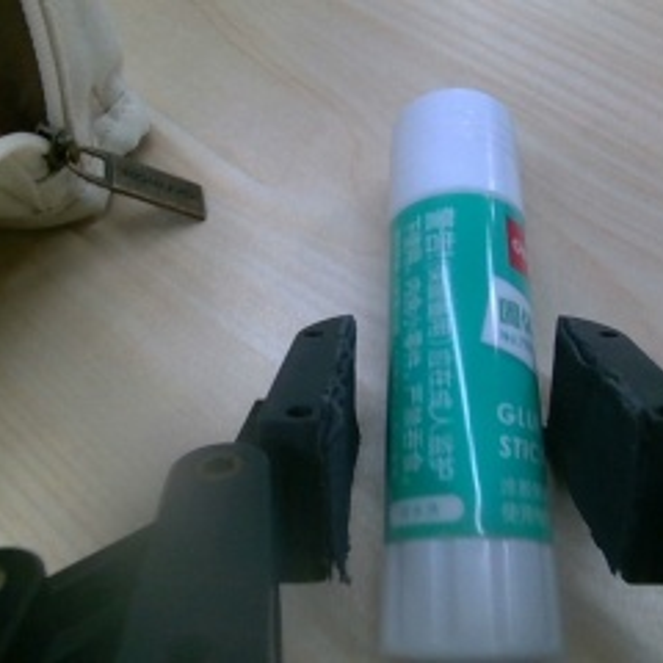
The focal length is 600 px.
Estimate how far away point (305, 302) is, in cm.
12.8
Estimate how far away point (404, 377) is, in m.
0.090
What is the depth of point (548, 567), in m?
0.079
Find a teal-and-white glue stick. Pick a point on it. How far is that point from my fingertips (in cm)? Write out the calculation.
Where the fingertips would meet: pixel (449, 366), depth ≈ 11.2 cm
Teal-and-white glue stick: pixel (471, 592), depth ≈ 7.5 cm
Ahead = object depth − fingertip depth = 7.5 − 11.2 = -3.7 cm
Right of the fingertips ≈ 0.0 cm
Down from the fingertips ≈ 2.6 cm
Straight-line distance = √(ahead² + right² + down²) = √((-3.7)² + 0.0² + 2.6²) = 4.5 cm
